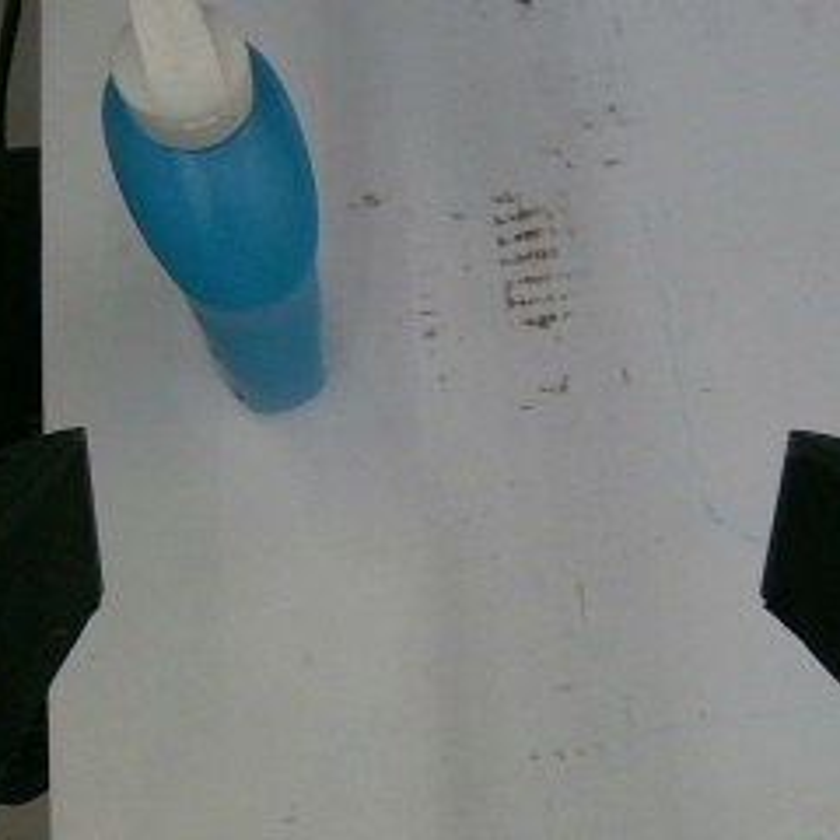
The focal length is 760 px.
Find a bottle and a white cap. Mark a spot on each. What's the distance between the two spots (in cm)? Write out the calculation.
Bottle: at (208, 155), depth ≈ 19.2 cm
White cap: at (183, 64), depth ≈ 17.6 cm
Difference across the image ≈ 1.6 cm
Depth difference = 19.2 − 17.6 = 1.6 cm
Distance = √(difference across the image² + depth difference²) = √(1.6² + 1.6²) = 2.3 cm
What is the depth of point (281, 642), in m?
0.34
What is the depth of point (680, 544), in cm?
34.8
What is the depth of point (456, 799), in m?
0.32
